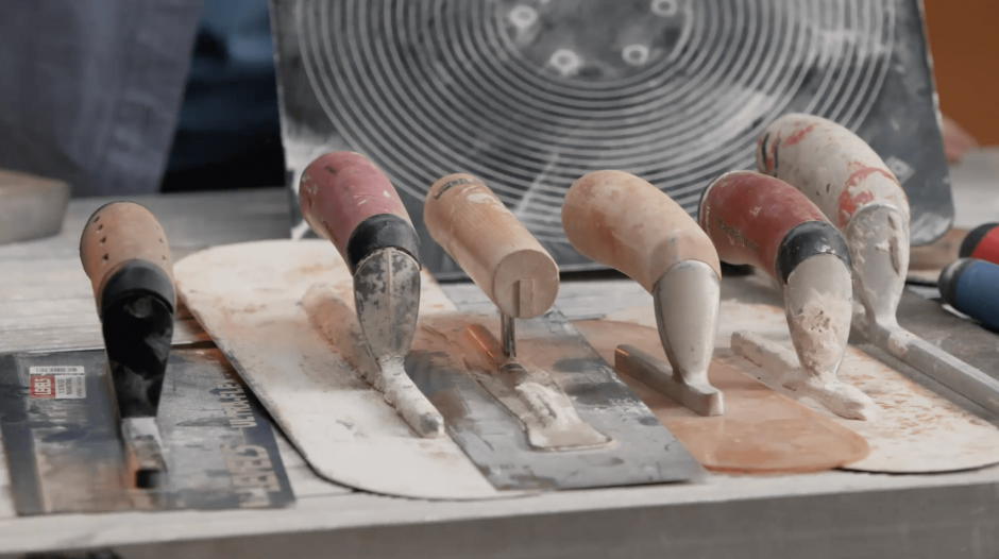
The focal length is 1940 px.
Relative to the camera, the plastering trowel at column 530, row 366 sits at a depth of 1212mm.
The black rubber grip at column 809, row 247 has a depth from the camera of 1159mm.
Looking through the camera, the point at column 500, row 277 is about 1130mm away.
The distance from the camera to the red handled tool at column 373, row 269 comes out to 1136mm.
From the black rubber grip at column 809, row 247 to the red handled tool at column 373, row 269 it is 260mm.
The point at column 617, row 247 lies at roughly 1177mm from the camera.
